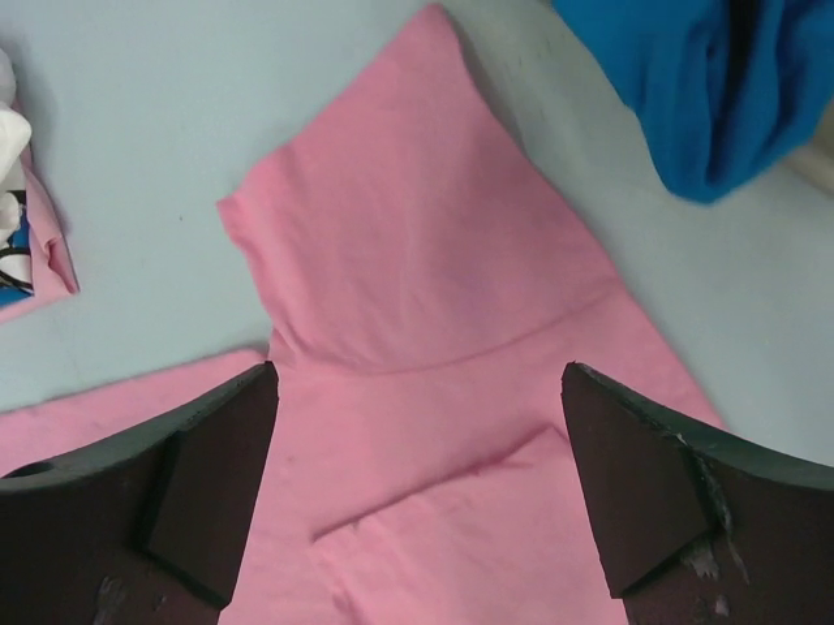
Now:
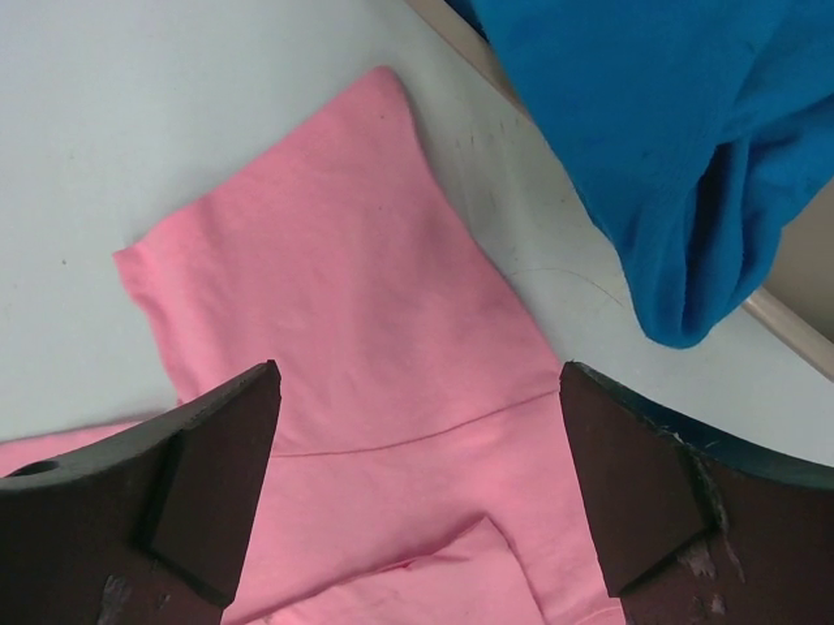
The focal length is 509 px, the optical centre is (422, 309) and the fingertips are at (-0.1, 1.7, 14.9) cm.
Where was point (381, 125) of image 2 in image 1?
[433, 57]
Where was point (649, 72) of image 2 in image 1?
out of view
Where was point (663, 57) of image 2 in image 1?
out of view
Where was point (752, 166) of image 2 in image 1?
[792, 17]
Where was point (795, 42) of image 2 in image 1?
out of view
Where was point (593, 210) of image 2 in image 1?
[613, 78]
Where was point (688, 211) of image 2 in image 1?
[710, 67]
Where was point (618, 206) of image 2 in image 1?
[625, 56]
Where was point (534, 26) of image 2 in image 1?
out of view
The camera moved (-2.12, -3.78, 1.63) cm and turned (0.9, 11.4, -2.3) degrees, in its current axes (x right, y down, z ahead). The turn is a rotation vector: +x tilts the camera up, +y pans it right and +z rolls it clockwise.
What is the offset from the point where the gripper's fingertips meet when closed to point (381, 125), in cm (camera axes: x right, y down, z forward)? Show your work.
Match in image 1: (433, 57)
Lens distortion: small
Without the rotation = (433, 57) rotated by (-0.9, -11.4, 2.3) degrees = (341, 62)
Disparity in y = 62 - 125 = -63 px
Pixels from centre = 62 - 309 = -247 px
Depth = (focal length × move down - pixels from centre × move ahead) / disparity = (509 × (-3.78) - (-247) × 1.63) / (-63) = (-1924.02 - (-402.61)) / (-63) = -1521.41 / (-63) = 24.1 cm
Right of the camera = (x - centre x) × depth / focal length = (381 - 422) × 24.1 / 509 = -1.9 cm
Down from the camera = (y - centre y) × depth / focal length = (125 - 309) × 24.1 / 509 = -8.7 cm
Offset = (right, down, depth) - fingertips = (-1.9, -8.7, 24.1) - (-0.1, 1.7, 14.9) = (-1.8, -10.4, 9.2) cm
Between the fingers? no
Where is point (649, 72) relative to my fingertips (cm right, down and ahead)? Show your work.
Match in image 1: out of view, so can't triangulate
Depth by eye ≈ 13.2 cm
Right of the camera = (x - centre x) × depth / focal length = (649 - 422) × 13.2 / 509 = 5.9 cm
Down from the camera = (y - centre y) × depth / focal length = (72 - 309) × 13.2 / 509 = -6.1 cm
Offset = (right, down, depth) - fingertips = (5.9, -6.1, 13.2) - (-0.1, 1.7, 14.9) = (6.0, -7.8, -1.7) cm
Between the fingers? no
